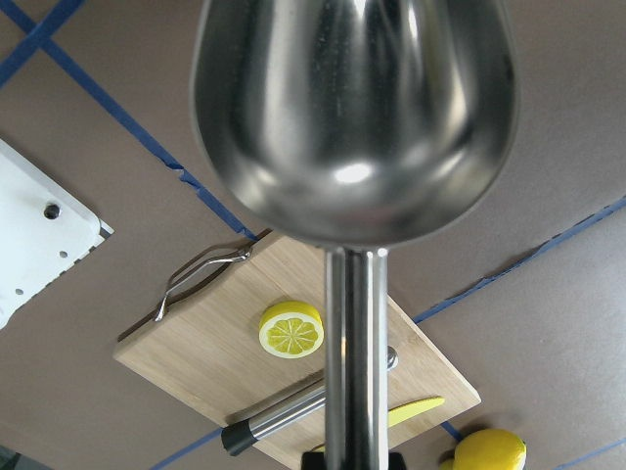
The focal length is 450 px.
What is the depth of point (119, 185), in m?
0.355
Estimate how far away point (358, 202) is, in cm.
11.2
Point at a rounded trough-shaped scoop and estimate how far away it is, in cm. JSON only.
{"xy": [355, 117], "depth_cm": 11.2}
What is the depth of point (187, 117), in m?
0.332
